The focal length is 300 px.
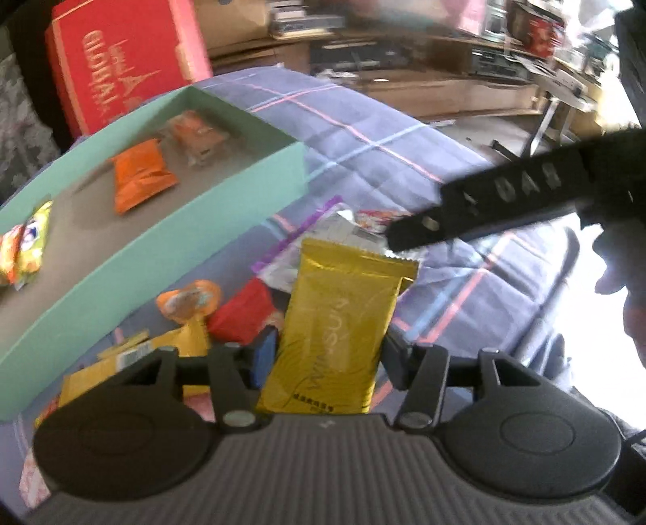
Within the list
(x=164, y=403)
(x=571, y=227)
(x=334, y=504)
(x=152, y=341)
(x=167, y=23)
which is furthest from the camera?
(x=167, y=23)

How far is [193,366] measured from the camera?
0.085 meters

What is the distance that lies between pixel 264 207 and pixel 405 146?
18.7cm

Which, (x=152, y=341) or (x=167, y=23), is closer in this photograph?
(x=152, y=341)

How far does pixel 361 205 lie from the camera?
26.1 centimetres

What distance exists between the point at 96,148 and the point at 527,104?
1863 millimetres

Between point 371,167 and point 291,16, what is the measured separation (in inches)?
26.46

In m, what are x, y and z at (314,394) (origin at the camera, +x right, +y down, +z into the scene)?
(-0.005, 0.055, 0.114)

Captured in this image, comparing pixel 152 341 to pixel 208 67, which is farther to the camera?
pixel 208 67

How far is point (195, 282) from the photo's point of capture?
0.652ft

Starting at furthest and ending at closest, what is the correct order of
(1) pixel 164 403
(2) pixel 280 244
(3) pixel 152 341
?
(2) pixel 280 244 → (3) pixel 152 341 → (1) pixel 164 403

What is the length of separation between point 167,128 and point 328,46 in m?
0.709

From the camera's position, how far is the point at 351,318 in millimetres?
118

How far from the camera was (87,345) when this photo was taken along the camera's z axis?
0.568ft

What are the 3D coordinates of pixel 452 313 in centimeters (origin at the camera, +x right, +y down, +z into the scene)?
(9.0, 3.9, 19.7)

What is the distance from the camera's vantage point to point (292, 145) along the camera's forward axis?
22.2 centimetres

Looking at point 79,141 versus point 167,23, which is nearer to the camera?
point 79,141

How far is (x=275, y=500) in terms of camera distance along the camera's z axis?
0.036 m

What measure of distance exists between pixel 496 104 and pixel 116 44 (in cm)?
151.4

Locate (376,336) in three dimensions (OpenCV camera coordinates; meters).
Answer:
(0.020, 0.031, 0.116)

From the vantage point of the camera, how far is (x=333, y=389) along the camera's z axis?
0.114 metres

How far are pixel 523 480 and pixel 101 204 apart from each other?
384 millimetres

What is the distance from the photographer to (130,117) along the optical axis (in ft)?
0.957
